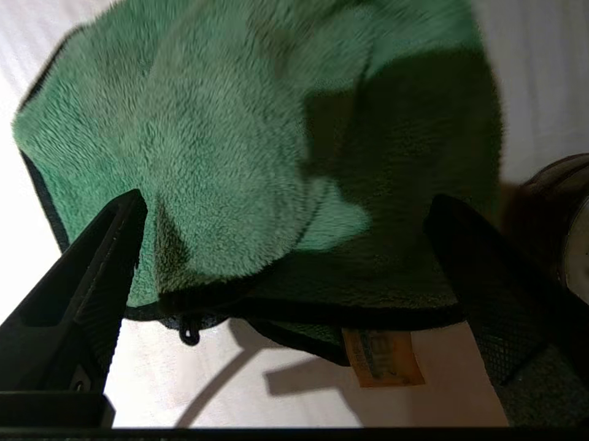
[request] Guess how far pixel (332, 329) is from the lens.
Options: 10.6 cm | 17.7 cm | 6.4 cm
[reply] 17.7 cm
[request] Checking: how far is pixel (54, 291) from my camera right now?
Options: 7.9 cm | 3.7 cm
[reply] 7.9 cm
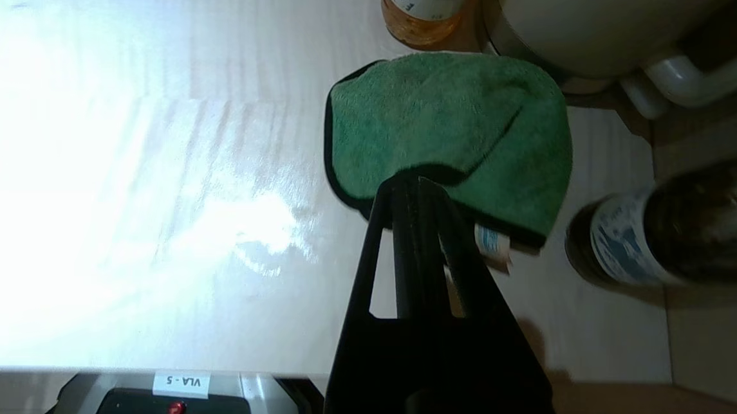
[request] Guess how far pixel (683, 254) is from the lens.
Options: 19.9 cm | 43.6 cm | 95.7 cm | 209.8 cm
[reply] 19.9 cm
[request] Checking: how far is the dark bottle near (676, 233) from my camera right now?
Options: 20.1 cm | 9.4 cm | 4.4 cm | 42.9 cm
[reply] 20.1 cm
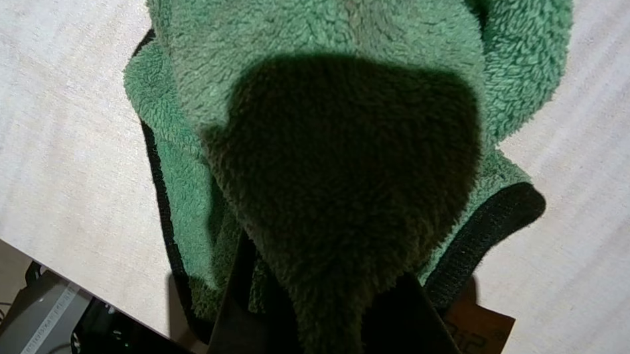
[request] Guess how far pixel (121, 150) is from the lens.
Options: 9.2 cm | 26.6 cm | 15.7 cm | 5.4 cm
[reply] 15.7 cm
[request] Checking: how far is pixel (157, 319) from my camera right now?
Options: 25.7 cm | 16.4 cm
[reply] 16.4 cm
